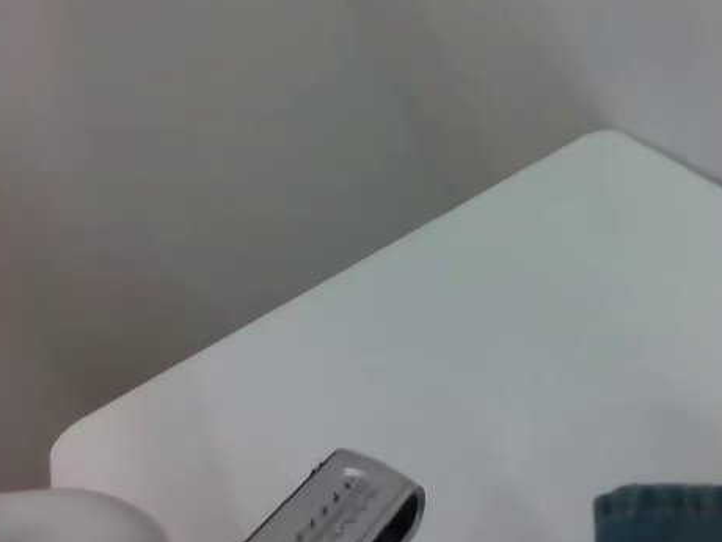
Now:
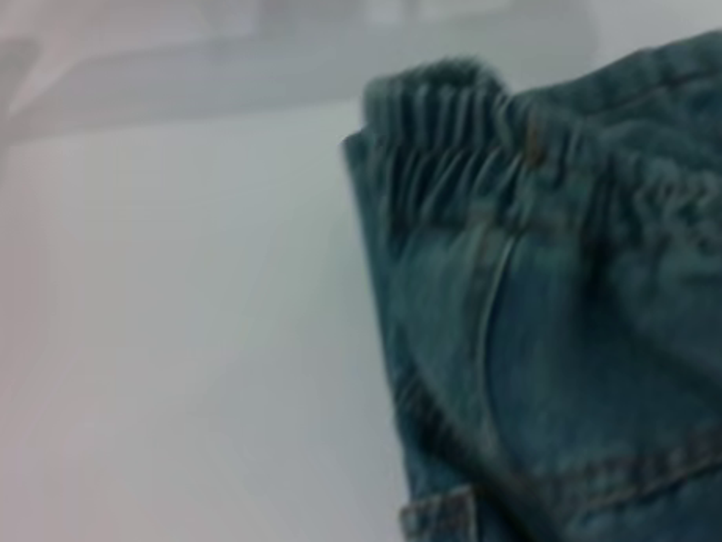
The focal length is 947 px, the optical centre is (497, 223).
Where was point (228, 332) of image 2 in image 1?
out of view
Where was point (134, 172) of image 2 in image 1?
out of view
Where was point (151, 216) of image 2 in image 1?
out of view
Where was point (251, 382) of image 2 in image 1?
out of view
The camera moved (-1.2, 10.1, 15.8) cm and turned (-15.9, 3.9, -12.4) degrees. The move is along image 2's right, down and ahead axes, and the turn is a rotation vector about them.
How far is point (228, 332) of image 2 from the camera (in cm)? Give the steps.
Same point in image 1: out of view, so can't triangulate
Depth by eye ≈ 34.9 cm
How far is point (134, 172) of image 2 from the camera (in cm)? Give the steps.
Same point in image 1: out of view, so can't triangulate
Depth by eye ≈ 41.6 cm
